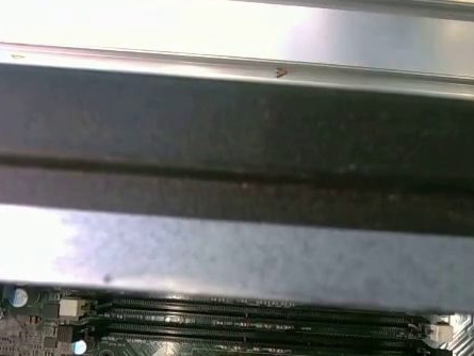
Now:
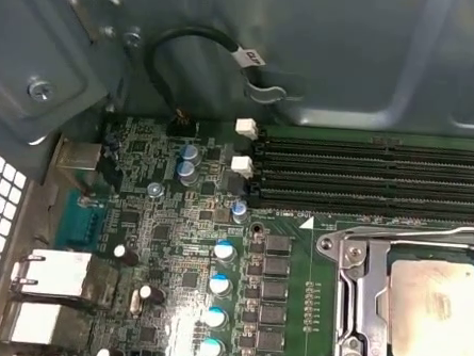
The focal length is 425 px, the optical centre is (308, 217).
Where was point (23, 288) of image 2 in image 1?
out of view
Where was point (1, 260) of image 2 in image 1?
out of view
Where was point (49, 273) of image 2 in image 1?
out of view
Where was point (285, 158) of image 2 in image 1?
hidden
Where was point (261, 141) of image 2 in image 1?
hidden
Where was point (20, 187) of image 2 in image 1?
out of view
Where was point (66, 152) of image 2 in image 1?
out of view
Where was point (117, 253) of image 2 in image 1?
out of view
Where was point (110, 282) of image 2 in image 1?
out of view
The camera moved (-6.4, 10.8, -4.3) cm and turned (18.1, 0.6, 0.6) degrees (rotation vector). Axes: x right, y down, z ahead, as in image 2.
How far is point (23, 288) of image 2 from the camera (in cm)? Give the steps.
Match in image 1: out of view, so can't triangulate
Estimated depth ~ 15.1 cm
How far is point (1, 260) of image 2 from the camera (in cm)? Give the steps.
Match in image 1: out of view, so can't triangulate
Estimated depth ~ 14.8 cm
